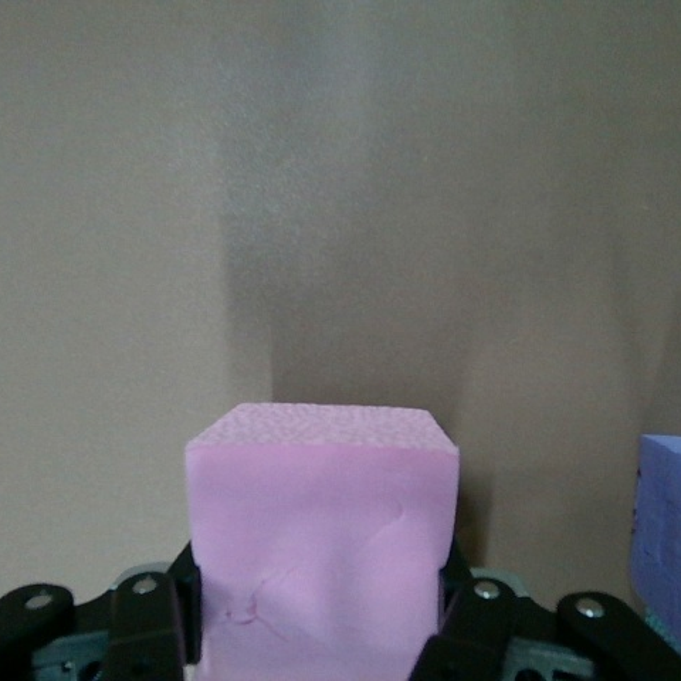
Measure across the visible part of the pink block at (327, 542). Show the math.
True size: about 5.7 cm
Edge pixels: (192, 542), (450, 542)
Size in the image = 450 - 192 = 258 px
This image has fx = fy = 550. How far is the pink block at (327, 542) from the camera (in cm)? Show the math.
Depth = focal length * true size / size in the image = 550 * 5.7 / 258 = 12.2 cm
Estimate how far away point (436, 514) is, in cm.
12.0
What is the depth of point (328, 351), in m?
0.202
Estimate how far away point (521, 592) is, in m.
0.161
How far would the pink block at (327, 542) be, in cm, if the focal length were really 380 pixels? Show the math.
Depth = focal length * true size / size in the image = 380 * 5.7 / 258 = 8.4 cm
